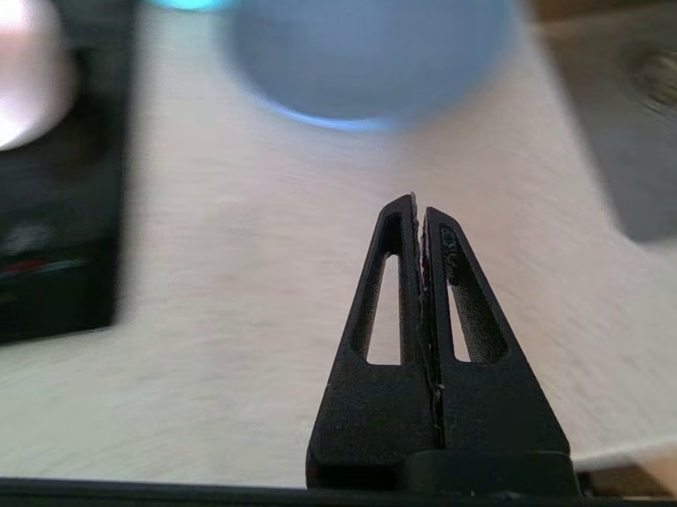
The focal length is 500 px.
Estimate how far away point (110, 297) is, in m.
0.289
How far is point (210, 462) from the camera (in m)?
0.250
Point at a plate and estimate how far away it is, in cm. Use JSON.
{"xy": [369, 38], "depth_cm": 38.3}
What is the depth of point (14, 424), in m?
0.266
